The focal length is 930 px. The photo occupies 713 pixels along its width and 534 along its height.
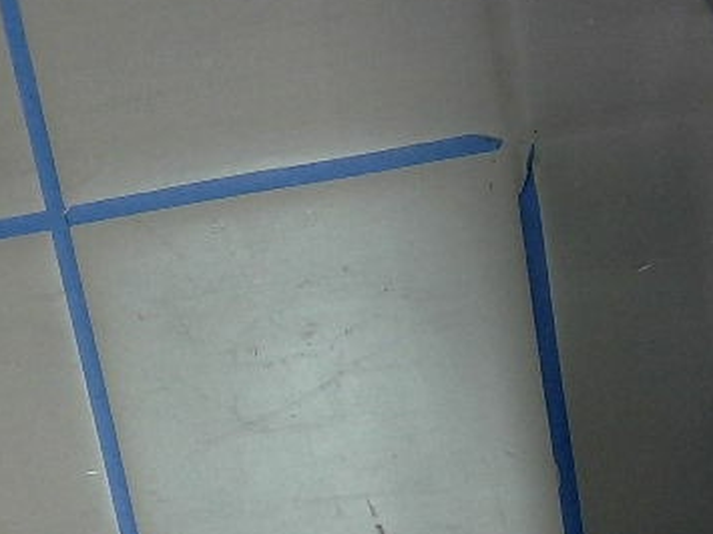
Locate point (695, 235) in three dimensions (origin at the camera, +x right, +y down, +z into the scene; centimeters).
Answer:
(16.7, -1.5, 45.4)

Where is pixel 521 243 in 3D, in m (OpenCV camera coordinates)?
(0.083, -0.011, 0.465)

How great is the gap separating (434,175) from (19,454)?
272 millimetres

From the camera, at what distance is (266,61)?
472 mm

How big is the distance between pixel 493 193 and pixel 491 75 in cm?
5.7

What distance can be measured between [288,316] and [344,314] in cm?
2.9

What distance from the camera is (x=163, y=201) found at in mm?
485

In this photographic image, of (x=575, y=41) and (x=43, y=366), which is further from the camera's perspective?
(x=43, y=366)

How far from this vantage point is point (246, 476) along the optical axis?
1.624 feet

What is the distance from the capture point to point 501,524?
481mm

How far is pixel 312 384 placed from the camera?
1.594 feet

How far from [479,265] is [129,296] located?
18.3 centimetres

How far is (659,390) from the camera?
0.464 metres

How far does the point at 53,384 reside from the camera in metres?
0.503

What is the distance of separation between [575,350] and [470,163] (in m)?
0.108

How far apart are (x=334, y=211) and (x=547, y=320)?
0.121 metres

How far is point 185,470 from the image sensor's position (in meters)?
0.499

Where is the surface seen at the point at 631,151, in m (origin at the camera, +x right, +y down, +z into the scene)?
(0.134, -0.056, 0.454)

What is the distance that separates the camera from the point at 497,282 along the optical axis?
0.469 meters
